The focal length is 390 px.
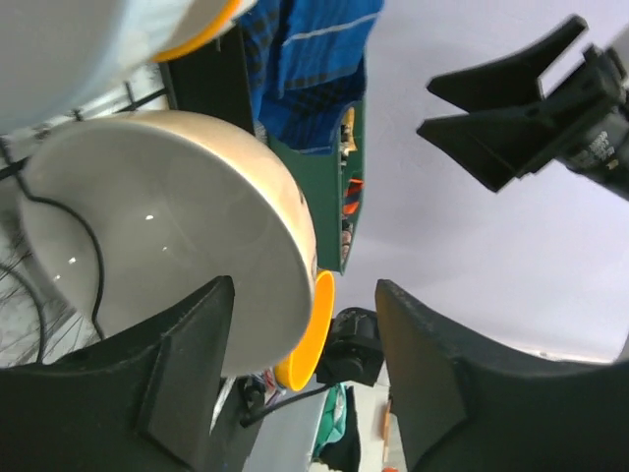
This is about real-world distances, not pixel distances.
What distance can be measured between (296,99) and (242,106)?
14.6cm

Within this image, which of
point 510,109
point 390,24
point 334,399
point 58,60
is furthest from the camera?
point 334,399

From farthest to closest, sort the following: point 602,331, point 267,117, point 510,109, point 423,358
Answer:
point 602,331 > point 267,117 > point 510,109 > point 423,358

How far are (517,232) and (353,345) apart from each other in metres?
0.40

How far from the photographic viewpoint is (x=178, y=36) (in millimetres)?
114

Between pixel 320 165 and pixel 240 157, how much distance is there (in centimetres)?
30.4

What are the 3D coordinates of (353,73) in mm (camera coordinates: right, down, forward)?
(39, -139, 322)

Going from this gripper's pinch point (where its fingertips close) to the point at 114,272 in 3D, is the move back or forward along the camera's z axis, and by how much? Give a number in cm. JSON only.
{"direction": "forward", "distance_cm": 2.5}

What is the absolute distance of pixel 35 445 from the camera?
0.158 ft

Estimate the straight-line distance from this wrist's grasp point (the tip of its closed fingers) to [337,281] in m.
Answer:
0.68

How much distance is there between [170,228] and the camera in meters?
0.17

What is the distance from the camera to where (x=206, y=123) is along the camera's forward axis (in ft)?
0.43

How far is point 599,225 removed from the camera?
0.62 metres

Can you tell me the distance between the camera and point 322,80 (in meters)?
0.29

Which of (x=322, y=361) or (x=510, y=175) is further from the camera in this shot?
(x=322, y=361)

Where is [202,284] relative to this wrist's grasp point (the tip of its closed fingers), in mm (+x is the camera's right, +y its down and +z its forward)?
(-48, 3, 32)

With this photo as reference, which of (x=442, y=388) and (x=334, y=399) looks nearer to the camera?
(x=442, y=388)

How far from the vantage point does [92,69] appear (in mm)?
65

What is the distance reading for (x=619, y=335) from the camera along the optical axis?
71.9 cm

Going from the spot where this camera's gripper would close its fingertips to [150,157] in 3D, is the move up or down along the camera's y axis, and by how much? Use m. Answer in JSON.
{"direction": "up", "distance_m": 0.048}

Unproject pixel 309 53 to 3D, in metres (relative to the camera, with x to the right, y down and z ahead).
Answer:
(0.002, -0.126, 0.261)

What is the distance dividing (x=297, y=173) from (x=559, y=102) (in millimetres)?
259

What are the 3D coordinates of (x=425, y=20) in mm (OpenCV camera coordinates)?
(164, -303, 528)

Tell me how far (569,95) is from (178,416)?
0.29 meters

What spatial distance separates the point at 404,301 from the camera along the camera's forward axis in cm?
11.4

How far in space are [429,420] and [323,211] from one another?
1.234 feet

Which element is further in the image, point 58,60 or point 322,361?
point 322,361
